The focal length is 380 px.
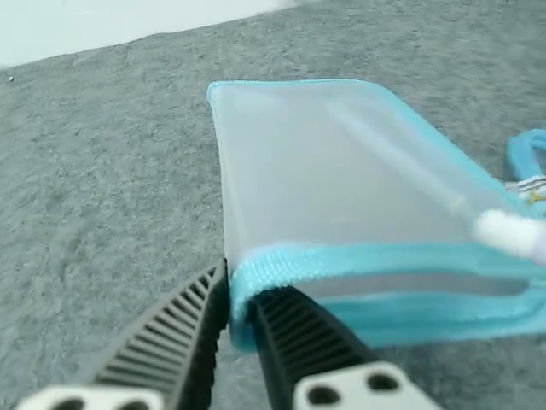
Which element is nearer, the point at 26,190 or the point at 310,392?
the point at 310,392

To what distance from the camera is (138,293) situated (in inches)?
8.77

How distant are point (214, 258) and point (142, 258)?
46mm

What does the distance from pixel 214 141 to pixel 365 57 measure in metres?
0.144

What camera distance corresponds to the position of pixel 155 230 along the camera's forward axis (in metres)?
0.248

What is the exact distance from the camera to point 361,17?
353 mm

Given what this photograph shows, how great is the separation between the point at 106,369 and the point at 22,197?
25.7 centimetres

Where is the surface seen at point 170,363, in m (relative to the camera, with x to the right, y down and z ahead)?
(-0.022, 0.034, 0.083)

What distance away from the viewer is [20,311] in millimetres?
229

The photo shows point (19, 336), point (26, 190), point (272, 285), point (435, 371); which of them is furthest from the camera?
point (26, 190)

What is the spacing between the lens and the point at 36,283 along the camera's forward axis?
0.239 m

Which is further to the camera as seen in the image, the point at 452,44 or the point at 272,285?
the point at 452,44

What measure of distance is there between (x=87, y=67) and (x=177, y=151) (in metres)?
0.171

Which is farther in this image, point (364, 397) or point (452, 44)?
point (452, 44)

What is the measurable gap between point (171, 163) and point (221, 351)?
14.4 centimetres

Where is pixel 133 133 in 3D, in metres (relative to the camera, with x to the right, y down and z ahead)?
(-0.111, -0.057, 0.309)

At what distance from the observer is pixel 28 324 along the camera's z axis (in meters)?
0.223

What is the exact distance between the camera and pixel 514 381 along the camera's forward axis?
0.544ft

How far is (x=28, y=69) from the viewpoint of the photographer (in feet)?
1.305

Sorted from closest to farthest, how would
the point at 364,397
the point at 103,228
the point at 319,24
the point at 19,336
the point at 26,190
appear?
the point at 364,397
the point at 19,336
the point at 103,228
the point at 26,190
the point at 319,24

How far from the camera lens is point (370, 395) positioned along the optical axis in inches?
2.77

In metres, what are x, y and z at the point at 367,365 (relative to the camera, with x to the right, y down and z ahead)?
(0.020, 0.033, 0.080)

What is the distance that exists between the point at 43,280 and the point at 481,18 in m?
0.386
